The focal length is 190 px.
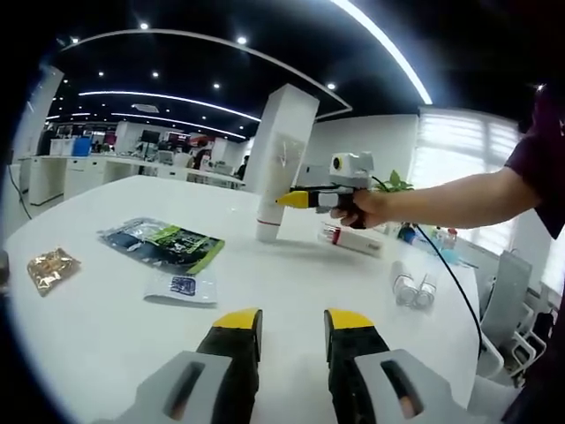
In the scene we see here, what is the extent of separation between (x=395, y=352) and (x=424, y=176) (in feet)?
9.034

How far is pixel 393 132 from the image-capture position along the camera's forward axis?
2.387 meters

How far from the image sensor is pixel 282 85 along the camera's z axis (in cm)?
280.5

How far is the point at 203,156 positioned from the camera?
2.805 m

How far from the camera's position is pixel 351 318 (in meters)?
0.091

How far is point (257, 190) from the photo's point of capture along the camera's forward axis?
270.2 centimetres

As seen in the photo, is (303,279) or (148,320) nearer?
(148,320)

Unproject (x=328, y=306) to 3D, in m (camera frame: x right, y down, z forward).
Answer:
(0.038, 0.082, 0.171)

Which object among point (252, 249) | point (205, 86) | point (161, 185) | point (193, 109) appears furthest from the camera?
point (193, 109)

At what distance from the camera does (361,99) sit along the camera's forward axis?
2.550 m

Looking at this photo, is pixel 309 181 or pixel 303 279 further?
pixel 309 181

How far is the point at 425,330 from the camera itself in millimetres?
143

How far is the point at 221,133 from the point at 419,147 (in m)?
5.414

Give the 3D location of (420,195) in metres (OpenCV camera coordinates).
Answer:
(0.210, -0.046, 0.247)

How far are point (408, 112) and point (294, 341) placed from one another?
353.2 cm

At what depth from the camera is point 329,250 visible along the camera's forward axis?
1.212ft

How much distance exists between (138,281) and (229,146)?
5887 mm

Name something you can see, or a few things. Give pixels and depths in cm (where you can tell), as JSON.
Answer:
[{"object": "green-and-black sachet", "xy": [168, 241], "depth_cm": 19.5}, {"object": "white packet", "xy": [184, 286], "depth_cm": 13.2}, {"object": "small gold foil packet", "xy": [53, 265]}]
